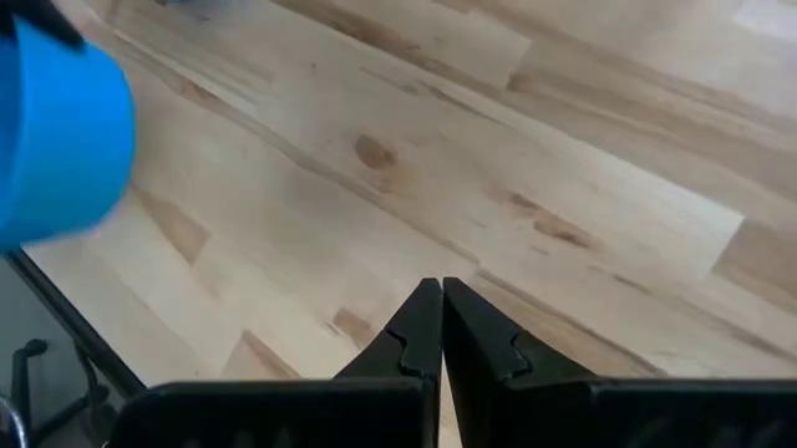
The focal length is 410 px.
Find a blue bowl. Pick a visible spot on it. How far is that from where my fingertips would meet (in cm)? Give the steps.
Where the fingertips would meet: at (446, 295), depth ≈ 10.9 cm
Blue bowl: at (67, 120), depth ≈ 16.7 cm
Forward = object depth - fingertip depth = 16.7 - 10.9 = 5.8 cm
Right of the fingertips ≈ -15.2 cm
Down from the fingertips ≈ -6.3 cm
Straight-line distance = sqrt(forward^2 + right^2 + down^2) = sqrt(5.8^2 + (-15.2)^2 + (-6.3)^2) = 17.4 cm
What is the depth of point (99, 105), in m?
0.179
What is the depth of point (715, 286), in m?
0.203
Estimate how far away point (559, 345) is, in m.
0.225
